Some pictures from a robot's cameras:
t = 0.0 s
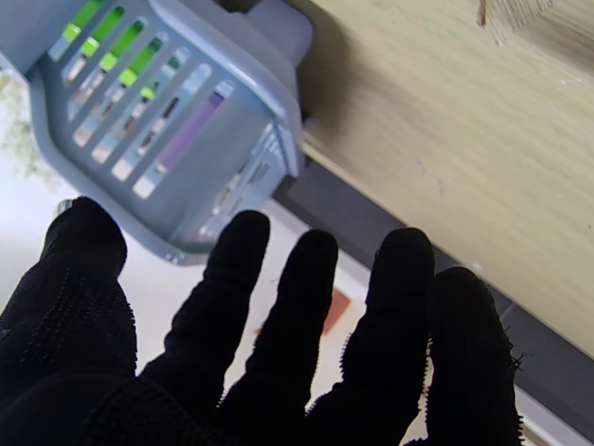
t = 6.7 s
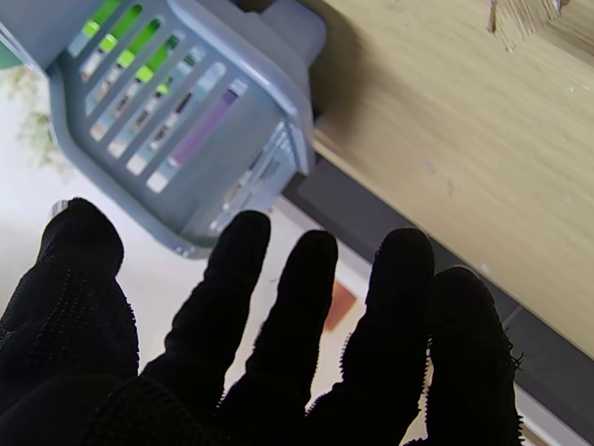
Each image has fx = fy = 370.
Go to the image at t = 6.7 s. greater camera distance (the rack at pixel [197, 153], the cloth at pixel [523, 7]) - the rack
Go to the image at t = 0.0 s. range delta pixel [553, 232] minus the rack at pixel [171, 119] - 7.1 cm
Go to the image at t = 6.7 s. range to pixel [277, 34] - 26.0 cm
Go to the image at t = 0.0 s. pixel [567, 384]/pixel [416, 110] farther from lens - pixel [567, 384]
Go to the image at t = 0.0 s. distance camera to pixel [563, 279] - 38.4 cm
